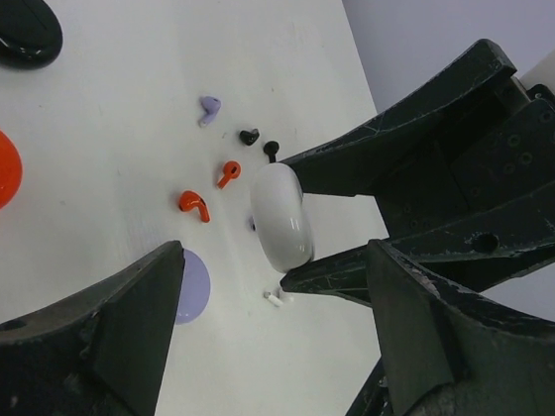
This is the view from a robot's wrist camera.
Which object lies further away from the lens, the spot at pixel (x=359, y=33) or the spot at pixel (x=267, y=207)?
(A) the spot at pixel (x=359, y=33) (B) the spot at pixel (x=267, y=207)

A

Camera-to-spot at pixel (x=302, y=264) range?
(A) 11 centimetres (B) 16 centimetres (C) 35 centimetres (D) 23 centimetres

B

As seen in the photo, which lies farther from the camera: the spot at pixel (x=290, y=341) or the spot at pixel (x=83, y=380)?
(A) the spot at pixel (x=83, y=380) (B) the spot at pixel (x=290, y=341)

B

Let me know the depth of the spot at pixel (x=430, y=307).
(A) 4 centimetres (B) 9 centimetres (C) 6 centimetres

B

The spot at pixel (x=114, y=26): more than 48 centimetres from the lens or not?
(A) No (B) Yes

A

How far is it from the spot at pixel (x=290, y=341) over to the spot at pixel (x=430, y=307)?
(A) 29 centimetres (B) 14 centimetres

A

